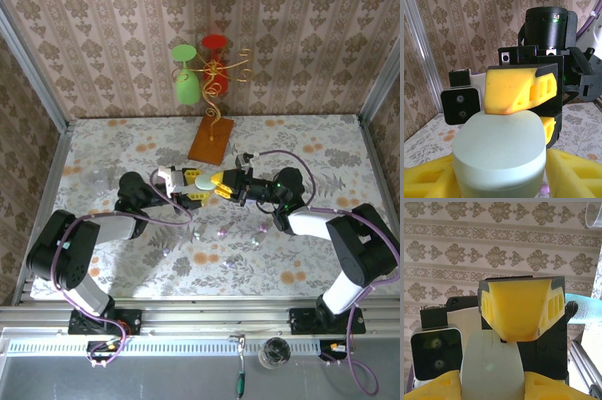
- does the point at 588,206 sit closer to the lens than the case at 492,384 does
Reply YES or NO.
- NO
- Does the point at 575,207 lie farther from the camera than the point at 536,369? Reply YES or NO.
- YES
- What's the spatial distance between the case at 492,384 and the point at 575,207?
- distance from the case at 492,384 to the point at 575,207 is roughly 67.7 cm
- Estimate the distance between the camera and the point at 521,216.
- Relative to the camera, the point at 521,216 sits at a depth of 65.1 cm.
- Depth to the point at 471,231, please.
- The photo places the point at 471,231 at a depth of 66.7 cm.
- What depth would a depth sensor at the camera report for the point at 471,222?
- The distance from the camera to the point at 471,222 comes out to 66.1 cm.
